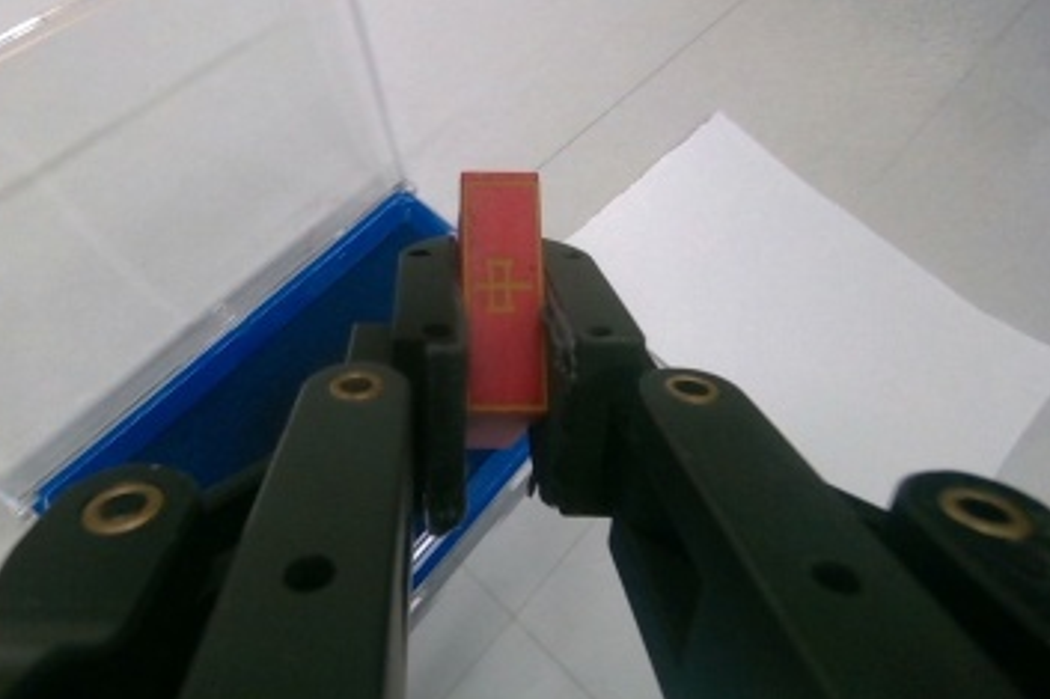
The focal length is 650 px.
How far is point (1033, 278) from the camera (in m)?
0.235
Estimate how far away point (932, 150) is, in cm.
25.6
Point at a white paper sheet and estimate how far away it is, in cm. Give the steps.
Location: (777, 301)
Edge pixels: (626, 193), (1004, 457)
Span in the image = √((1004 - 626)² + (457 - 193)²) = 461 px
Real span ≈ 14.7 cm
Depth = focal length × real span / span in the image = 650 × 14.7 / 461 = 20.7 cm
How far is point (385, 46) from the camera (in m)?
0.246
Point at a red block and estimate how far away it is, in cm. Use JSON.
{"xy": [501, 263], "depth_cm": 9.3}
